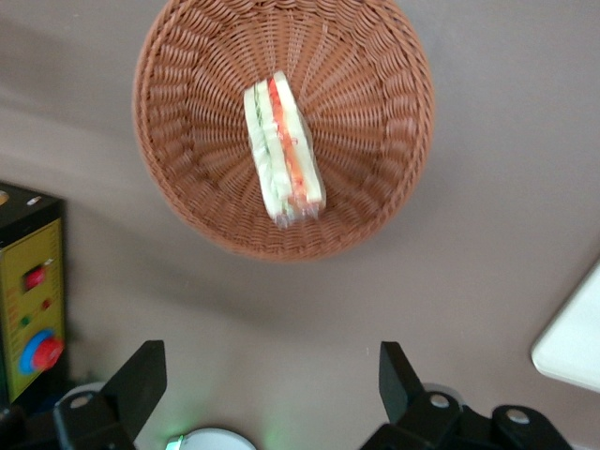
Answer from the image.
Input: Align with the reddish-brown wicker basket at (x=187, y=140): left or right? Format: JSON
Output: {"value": "left"}
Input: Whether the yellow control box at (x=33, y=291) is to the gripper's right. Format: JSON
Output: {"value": false}
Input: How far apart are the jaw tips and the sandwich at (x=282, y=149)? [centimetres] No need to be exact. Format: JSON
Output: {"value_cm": 20}
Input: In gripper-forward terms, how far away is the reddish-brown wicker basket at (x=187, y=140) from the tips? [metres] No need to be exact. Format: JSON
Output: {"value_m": 0.27}
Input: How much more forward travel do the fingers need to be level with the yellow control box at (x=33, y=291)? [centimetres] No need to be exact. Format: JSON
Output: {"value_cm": 28}
